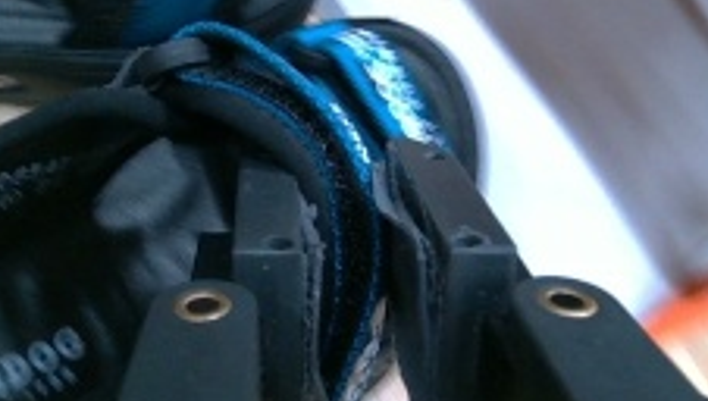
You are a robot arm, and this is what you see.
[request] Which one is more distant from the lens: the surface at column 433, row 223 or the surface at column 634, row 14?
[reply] the surface at column 634, row 14
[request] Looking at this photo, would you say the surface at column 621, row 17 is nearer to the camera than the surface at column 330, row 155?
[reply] no
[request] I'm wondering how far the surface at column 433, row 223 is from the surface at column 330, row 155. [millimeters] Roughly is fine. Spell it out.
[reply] twenty-eight millimetres
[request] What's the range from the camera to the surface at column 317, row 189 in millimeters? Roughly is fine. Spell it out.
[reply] one hundred millimetres
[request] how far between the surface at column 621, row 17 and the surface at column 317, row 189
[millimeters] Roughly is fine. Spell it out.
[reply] two hundred fifty-five millimetres
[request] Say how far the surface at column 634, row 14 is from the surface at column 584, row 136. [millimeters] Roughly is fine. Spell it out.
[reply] eighty-eight millimetres
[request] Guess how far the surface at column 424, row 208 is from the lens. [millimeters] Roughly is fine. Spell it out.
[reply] ninety millimetres
